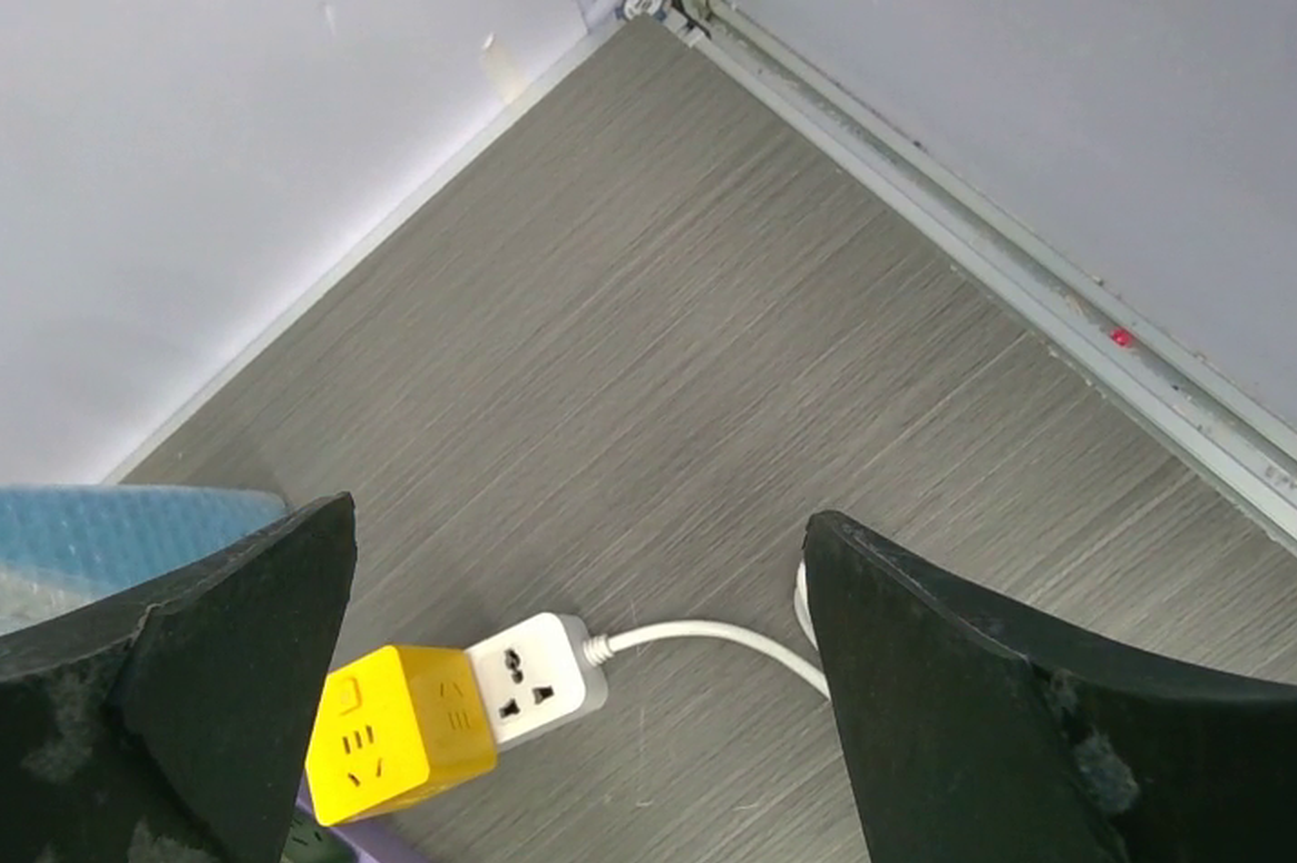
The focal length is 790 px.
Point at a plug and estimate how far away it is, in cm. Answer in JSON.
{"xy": [541, 684], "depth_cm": 37.4}
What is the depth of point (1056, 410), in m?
0.356
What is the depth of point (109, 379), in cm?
53.2
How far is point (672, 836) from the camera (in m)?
0.362
